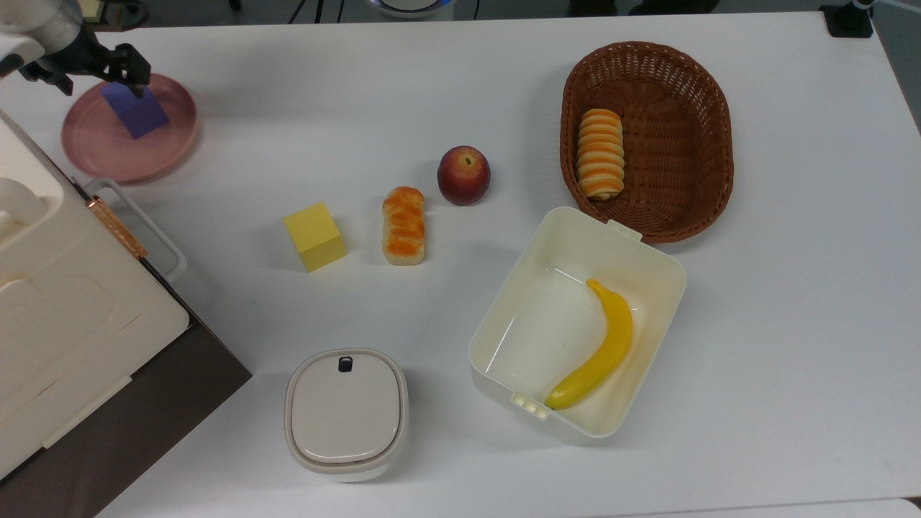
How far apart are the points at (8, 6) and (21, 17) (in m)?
0.023
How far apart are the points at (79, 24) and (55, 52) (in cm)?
4.4
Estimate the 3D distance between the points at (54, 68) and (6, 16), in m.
0.111
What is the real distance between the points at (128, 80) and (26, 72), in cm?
11.6
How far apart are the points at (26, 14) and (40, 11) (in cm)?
1.3
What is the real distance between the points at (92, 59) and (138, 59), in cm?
5.7
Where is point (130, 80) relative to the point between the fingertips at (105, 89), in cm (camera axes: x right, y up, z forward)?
5.8, -0.1, -4.6
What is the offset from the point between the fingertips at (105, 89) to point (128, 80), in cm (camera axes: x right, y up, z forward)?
5.6, -0.1, -4.8
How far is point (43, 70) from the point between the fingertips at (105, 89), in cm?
7.4
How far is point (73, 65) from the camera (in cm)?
74.6
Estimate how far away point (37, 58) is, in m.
0.724
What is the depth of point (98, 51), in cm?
77.0
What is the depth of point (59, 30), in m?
0.683
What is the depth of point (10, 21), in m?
0.642
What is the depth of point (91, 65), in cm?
78.8
